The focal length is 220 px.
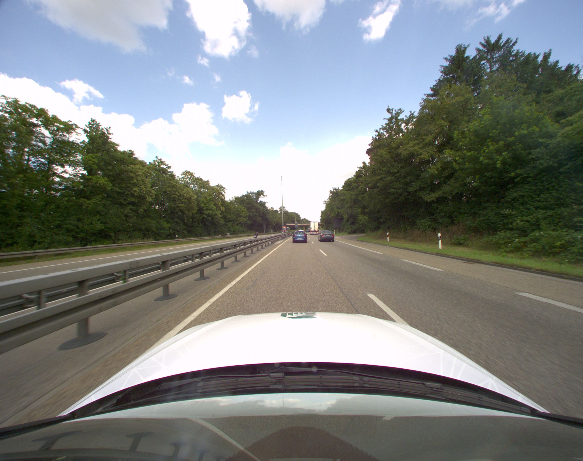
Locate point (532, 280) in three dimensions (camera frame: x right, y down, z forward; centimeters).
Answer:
(691, 147, 636)

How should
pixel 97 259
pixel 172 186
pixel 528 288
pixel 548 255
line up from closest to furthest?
pixel 528 288
pixel 548 255
pixel 97 259
pixel 172 186

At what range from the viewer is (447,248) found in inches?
554

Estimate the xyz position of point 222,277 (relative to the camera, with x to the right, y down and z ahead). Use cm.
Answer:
(-243, 158, 725)

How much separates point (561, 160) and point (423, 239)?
34.0 ft

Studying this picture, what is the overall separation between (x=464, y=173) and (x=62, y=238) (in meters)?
31.3

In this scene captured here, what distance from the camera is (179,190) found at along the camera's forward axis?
33957mm

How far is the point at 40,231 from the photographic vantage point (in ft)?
55.8

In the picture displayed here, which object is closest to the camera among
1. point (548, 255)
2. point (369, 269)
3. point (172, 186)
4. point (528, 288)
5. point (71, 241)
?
point (528, 288)

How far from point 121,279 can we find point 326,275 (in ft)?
20.0

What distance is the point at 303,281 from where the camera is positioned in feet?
21.5

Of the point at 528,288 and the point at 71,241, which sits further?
the point at 71,241

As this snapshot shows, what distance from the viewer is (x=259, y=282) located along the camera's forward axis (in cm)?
644

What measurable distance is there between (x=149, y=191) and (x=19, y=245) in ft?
38.4

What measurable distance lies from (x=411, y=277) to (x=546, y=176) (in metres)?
10.0

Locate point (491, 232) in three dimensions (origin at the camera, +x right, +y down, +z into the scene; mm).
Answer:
(12190, 209, 13593)

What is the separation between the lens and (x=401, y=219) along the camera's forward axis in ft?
86.1

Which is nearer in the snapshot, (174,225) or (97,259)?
(97,259)

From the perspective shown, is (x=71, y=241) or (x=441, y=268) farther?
(x=71, y=241)

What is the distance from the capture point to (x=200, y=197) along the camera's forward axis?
167ft

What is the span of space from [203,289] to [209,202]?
4203cm

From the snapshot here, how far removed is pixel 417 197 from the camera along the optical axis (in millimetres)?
20776

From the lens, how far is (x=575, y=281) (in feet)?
20.4
